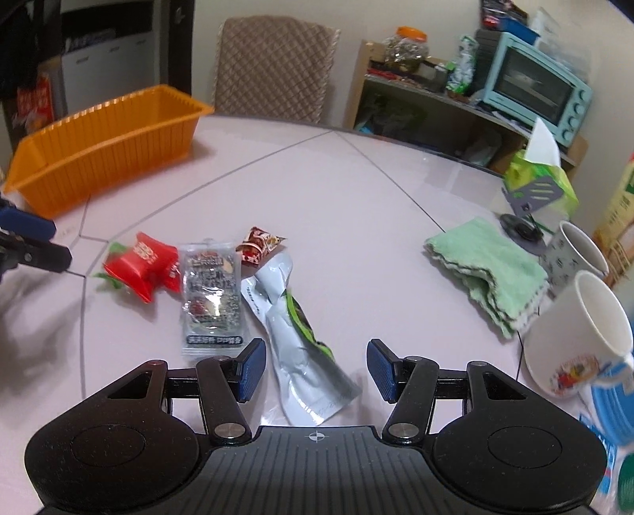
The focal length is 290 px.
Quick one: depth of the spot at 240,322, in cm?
about 18.0cm
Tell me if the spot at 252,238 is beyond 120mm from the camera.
yes
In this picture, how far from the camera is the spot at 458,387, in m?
about 0.082m
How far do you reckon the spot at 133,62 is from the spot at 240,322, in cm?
about 299.5cm
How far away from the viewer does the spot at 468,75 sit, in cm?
about 80.0cm
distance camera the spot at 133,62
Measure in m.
about 1.770m
